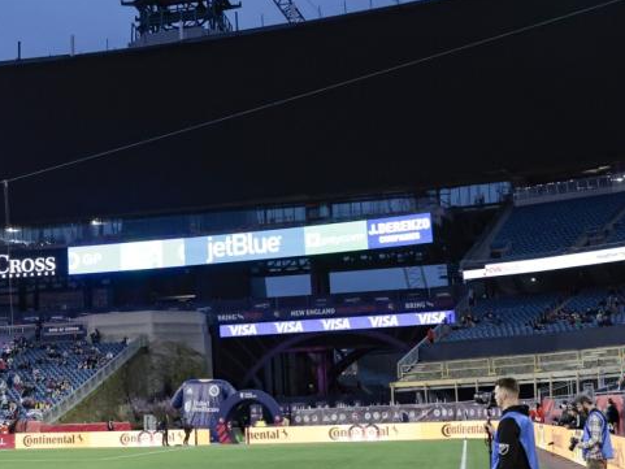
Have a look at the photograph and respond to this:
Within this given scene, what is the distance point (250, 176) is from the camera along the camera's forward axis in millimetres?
66370

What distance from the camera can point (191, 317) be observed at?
68239mm

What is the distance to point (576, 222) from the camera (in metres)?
65.4

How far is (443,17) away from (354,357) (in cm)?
2618

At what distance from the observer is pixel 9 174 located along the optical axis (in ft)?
222

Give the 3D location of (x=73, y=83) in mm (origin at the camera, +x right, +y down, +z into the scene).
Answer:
(-15733, -10023, 67912)

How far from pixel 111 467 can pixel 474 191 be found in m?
41.8

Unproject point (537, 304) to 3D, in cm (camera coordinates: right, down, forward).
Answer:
(1293, 414, 6470)

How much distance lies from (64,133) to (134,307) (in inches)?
504

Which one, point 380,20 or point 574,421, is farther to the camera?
point 380,20

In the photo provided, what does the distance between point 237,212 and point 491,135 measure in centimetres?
1658

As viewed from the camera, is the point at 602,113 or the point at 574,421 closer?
the point at 574,421

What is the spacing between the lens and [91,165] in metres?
67.2

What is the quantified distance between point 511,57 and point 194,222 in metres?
21.9

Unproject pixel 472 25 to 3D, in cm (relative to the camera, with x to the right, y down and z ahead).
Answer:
(923, -1238, 6474)

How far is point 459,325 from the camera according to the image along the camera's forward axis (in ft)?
209

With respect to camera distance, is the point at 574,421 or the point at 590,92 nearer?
the point at 574,421

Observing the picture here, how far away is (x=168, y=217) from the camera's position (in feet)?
226

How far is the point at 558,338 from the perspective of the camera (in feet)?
195

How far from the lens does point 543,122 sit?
64.1 meters

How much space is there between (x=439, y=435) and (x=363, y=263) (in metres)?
24.3
